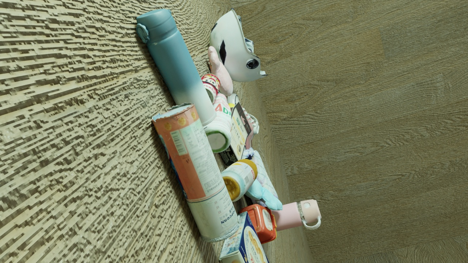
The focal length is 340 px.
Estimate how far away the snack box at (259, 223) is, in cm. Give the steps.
Edges: (250, 205), (273, 239)
Physical size across the view: about 10.7 cm
Apparent size = sqrt((273 - 250)^2 + (239 - 205)^2) = 41 px
Distance = focal length * physical size / apparent size = 340 * 10.7 / 41 = 88.7 cm
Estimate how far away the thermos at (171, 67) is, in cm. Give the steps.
Edges: (149, 11), (203, 126)
Physical size across the view: about 22.7 cm
Apparent size = sqrt((203 - 149)^2 + (126 - 11)^2) = 127 px
Distance = focal length * physical size / apparent size = 340 * 22.7 / 127 = 60.8 cm
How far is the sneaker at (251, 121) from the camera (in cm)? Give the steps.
Edges: (230, 95), (251, 147)
Physical size across the view: about 18.9 cm
Apparent size = sqrt((251 - 230)^2 + (147 - 95)^2) = 56 px
Distance = focal length * physical size / apparent size = 340 * 18.9 / 56 = 114.7 cm
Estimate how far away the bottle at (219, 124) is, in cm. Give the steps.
Edges: (218, 93), (217, 152)
Physical size across the view: about 14.0 cm
Apparent size = sqrt((218 - 217)^2 + (152 - 93)^2) = 59 px
Distance = focal length * physical size / apparent size = 340 * 14.0 / 59 = 80.7 cm
